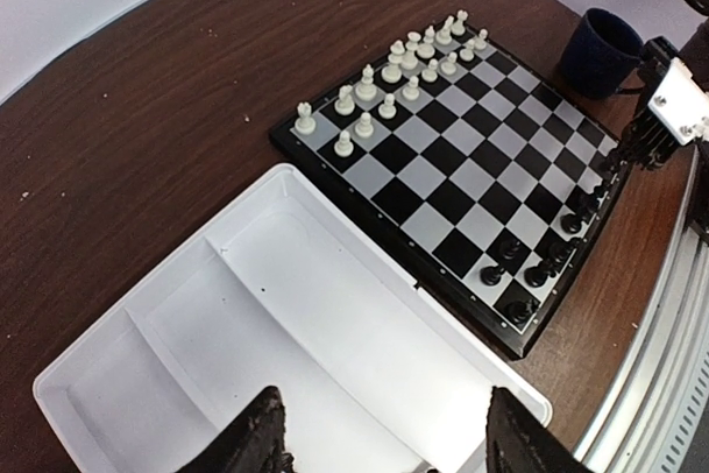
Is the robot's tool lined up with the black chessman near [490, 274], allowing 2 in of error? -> no
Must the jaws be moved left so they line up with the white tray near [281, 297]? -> yes
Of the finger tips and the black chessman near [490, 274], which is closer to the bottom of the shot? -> the finger tips
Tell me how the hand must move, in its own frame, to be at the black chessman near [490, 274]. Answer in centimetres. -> right by 8.0, down by 8.1, forward by 18.0
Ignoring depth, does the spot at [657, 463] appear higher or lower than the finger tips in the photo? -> lower
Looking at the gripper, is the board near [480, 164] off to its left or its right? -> right
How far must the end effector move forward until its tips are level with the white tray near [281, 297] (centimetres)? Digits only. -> 16.3
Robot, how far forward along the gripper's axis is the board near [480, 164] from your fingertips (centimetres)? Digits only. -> 26.5
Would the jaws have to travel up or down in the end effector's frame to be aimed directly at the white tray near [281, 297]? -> down
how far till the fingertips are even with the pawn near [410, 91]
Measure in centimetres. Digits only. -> 31.2
